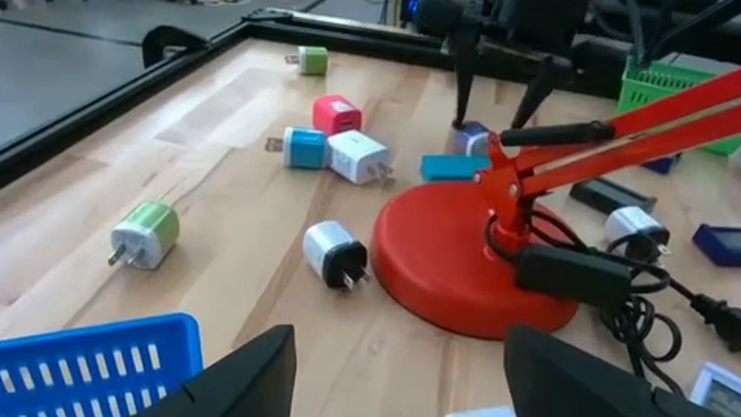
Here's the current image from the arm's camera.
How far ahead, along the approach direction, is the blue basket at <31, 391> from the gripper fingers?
Roughly 0.08 meters ahead of the tips.
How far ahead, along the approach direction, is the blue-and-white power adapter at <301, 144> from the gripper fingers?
Roughly 0.34 meters ahead of the tips.
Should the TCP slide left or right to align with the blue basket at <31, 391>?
The answer is left.
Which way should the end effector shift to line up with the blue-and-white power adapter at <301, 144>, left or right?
Confirmed: left.
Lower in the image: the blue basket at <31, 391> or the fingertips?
In the image, the blue basket at <31, 391> appears lower than the fingertips.
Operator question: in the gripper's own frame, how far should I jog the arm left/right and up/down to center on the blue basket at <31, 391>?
Move 0.15 meters left and 0.07 meters down.
